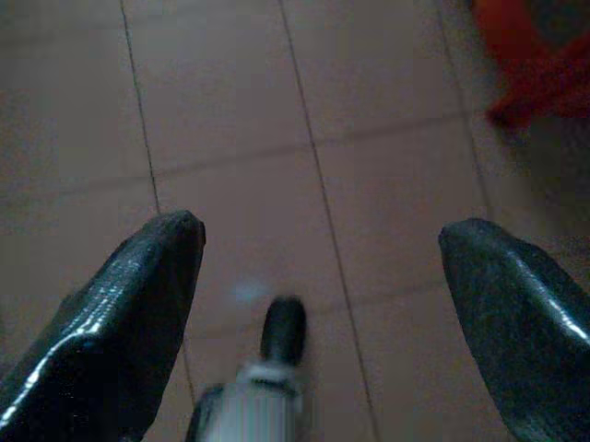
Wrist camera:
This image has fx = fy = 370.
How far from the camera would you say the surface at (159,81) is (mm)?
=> 690
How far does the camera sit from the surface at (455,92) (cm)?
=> 69.0
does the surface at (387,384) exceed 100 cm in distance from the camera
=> No
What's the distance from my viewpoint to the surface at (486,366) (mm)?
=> 78
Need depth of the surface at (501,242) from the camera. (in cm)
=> 7.7
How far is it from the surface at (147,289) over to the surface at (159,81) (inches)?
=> 27.9
